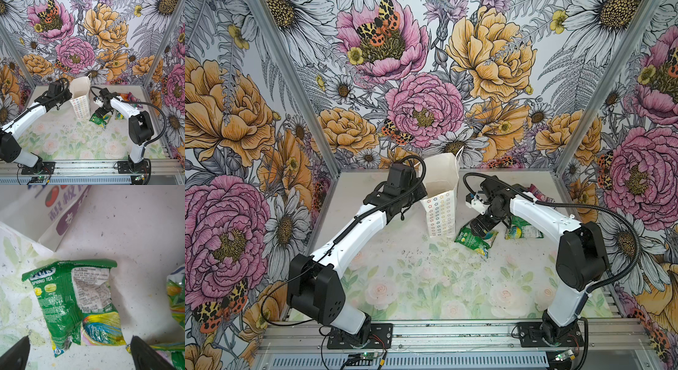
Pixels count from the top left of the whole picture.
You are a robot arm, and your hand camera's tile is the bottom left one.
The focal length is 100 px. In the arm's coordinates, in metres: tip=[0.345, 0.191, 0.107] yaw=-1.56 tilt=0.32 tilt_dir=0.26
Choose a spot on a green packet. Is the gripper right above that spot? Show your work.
Green packet: pixel (71, 297)
Going straight down, the gripper lands at: (82, 314)
Offset right in the picture ≈ -0.014 m
Offset up in the picture ≈ 0.026 m
Picture right, in the arm's axes = (cos(yaw), sin(yaw)) = (cos(-1.56), sin(-1.56)) = (0.011, -1.000)
Picture up, in the arm's axes = (-sin(yaw), cos(yaw)) = (1.000, 0.011)
Move = offset right × picture right + offset up × picture up = -0.014 × (0.011, -1.000) + 0.026 × (1.000, 0.011) = (0.026, 0.014) m
Goal = tip + move = (0.345, 0.191) + (0.026, 0.014) = (0.371, 0.205) m
Length of the move = √(0.026² + 0.014²) = 0.030 m
Lined up (within 0.02 m)? 0.030 ≥ 0.02, so no
